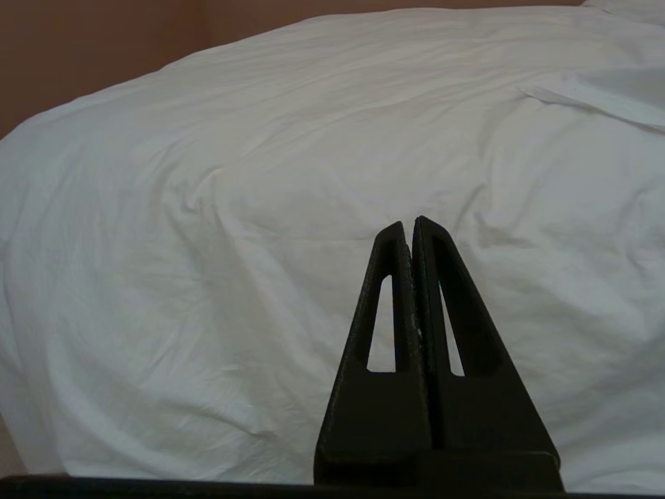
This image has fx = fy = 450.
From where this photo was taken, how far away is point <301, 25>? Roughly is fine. about 1485 millimeters
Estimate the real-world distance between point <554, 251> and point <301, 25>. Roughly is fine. about 1347 millimeters
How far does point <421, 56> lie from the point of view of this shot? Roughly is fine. about 913 millimeters
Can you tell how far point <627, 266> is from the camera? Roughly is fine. about 397 millimeters
